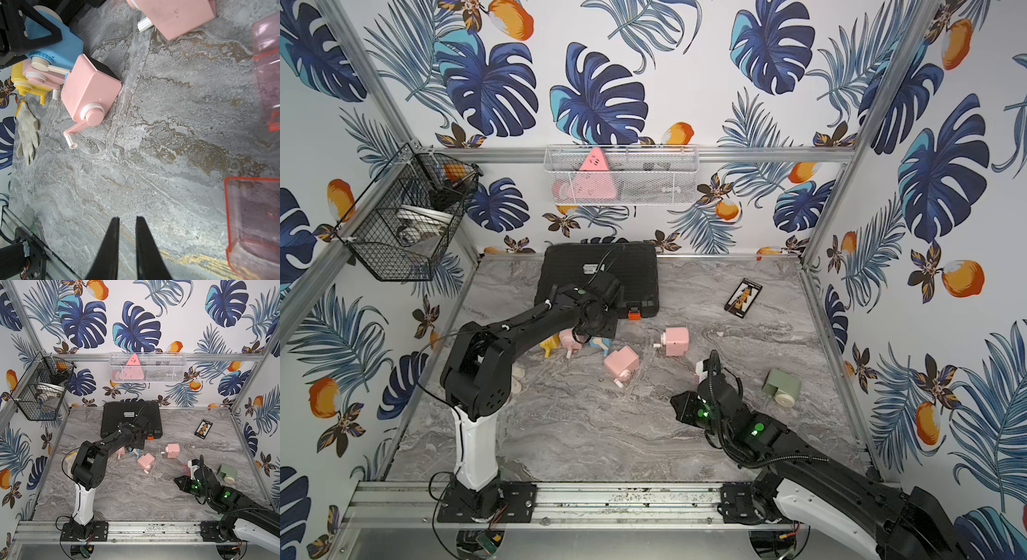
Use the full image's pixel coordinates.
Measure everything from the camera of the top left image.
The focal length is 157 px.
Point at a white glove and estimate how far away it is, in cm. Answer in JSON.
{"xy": [27, 131], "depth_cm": 48.1}
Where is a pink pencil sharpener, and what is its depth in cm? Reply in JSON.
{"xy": [90, 92], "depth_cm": 21.5}
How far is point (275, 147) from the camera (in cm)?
12.0
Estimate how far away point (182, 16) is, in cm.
14.8
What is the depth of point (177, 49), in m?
0.182
